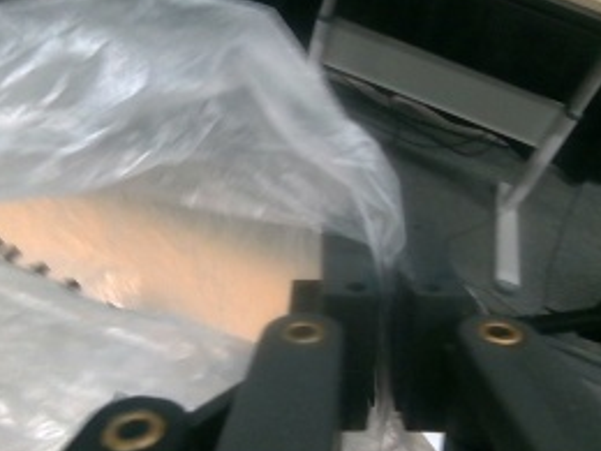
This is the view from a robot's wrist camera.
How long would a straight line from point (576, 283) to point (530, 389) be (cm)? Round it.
approx. 159 centimeters
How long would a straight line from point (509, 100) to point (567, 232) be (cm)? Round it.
approx. 51 centimeters
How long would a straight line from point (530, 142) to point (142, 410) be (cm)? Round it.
approx. 158 centimeters
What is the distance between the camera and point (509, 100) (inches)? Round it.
approx. 55 inches
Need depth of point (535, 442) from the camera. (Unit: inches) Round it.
approx. 2 inches
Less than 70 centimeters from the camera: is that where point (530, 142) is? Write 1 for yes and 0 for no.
0
